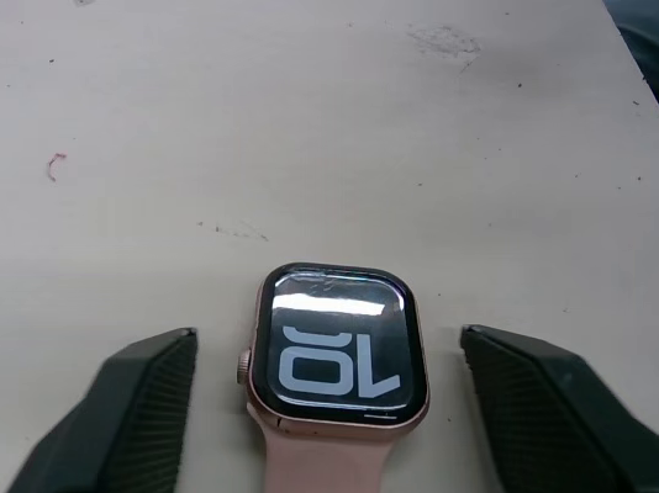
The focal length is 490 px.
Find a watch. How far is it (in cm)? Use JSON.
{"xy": [332, 370], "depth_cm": 9.6}
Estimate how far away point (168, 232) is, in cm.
13.1
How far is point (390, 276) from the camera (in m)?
0.103
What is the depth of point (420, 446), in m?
0.104
